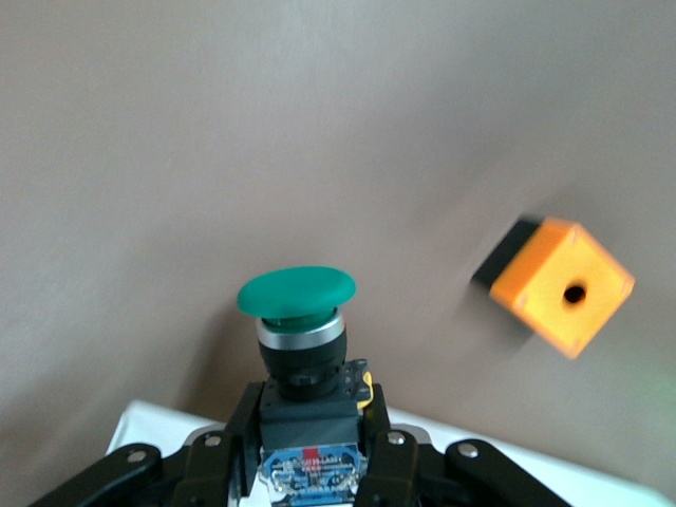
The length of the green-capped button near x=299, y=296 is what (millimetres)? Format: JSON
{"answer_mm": 39}
